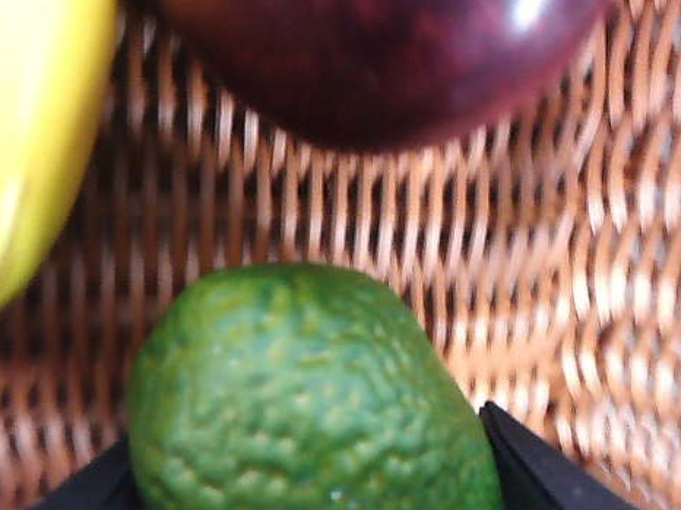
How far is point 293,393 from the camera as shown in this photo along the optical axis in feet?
0.258

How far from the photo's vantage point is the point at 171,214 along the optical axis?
132mm

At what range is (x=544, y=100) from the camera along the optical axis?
0.145 m

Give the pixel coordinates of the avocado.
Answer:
[314, 446]

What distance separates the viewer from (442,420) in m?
0.085

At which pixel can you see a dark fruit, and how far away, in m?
(387, 15), 0.075 m

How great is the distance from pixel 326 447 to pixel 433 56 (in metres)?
0.047

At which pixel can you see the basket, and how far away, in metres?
[614, 278], 0.148 metres

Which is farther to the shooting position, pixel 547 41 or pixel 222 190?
pixel 222 190

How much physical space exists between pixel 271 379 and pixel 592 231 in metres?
0.096

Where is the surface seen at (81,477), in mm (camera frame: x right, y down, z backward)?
(-37, 31, -93)

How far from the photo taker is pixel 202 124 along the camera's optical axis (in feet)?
0.423

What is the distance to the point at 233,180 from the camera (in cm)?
13.3

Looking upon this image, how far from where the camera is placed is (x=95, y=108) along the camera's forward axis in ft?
0.352

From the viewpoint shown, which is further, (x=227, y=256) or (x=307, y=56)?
(x=227, y=256)

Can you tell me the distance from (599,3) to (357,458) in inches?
2.43

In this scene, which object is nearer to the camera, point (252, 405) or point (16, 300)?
point (252, 405)

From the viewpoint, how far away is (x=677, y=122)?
0.135 m

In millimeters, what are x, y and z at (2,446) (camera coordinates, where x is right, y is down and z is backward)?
(-70, 40, -137)
